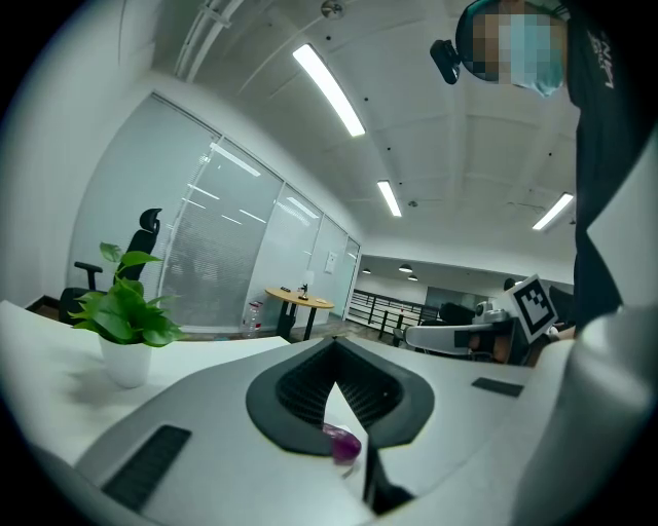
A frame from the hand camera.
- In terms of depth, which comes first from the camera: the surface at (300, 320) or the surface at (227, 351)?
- The surface at (227, 351).
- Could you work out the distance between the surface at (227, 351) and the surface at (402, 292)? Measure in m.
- 4.69 m.
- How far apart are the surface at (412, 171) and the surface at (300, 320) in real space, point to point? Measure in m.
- 3.72 m.
